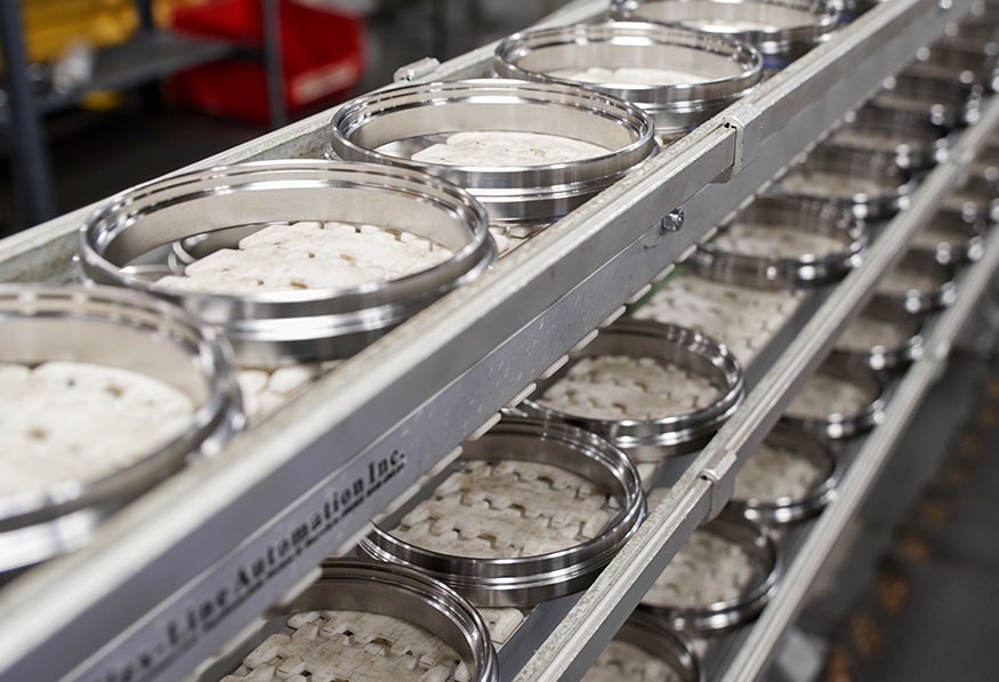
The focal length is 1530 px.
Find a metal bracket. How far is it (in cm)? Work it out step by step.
Position in the image: (743, 136)
Edge pixels: (731, 178), (750, 104)
Size in pixels = √((750 − 731)² + (178 − 104)²) = 76 px
Real size ≈ 3.8 cm
Distance = focal length × real size / size in pixels = 1530 × 3.8 / 76 = 76.5 cm
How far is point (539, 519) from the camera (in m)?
0.787
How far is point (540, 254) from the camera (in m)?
0.603
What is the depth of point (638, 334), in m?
0.998
